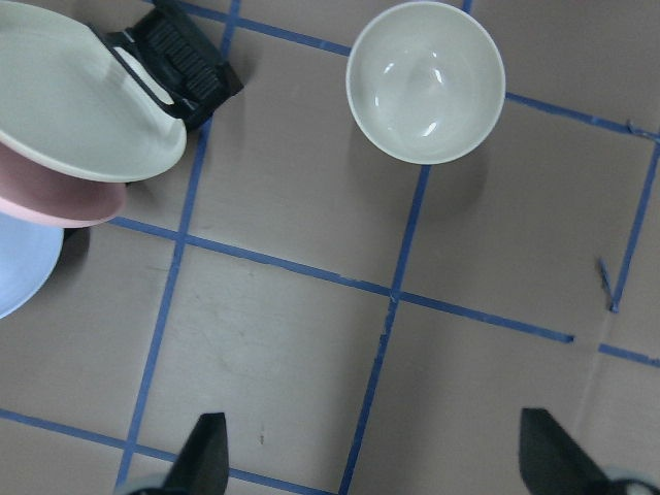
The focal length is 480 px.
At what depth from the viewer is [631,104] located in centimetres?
53.0

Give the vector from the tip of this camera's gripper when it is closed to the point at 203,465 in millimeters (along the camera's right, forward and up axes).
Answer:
(-45, -39, 3)

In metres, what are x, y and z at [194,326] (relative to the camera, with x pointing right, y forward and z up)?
(-0.151, 0.524, -0.084)

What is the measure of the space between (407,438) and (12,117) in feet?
1.61

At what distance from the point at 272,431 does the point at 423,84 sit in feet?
1.36

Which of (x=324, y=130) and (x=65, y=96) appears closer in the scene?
(x=65, y=96)

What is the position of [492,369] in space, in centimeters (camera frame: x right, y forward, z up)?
(17.9, 53.7, -13.5)

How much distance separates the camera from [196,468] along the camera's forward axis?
0.380 feet

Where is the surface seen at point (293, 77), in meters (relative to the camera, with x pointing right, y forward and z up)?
(-0.042, 0.516, 0.185)

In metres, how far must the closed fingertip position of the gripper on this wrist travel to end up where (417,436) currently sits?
0.42

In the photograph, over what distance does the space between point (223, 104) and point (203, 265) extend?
6.88 inches

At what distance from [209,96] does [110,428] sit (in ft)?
1.23

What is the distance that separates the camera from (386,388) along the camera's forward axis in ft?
1.75

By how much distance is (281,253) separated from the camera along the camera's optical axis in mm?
524

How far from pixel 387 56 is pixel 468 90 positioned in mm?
92

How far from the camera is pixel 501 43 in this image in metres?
0.52

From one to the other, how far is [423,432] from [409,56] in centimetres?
41.2

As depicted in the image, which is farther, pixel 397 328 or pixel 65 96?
pixel 397 328

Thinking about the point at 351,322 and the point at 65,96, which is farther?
the point at 351,322

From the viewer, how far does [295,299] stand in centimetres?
52.6

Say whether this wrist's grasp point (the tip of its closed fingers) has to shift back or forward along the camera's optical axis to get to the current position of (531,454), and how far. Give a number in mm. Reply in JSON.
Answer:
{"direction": "back", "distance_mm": 24}

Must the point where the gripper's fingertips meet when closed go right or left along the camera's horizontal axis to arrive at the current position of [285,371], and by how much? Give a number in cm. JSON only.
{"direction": "left", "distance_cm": 6.5}

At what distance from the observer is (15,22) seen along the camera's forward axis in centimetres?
42.3

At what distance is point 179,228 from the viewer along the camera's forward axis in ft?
1.70

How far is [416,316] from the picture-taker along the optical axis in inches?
20.94
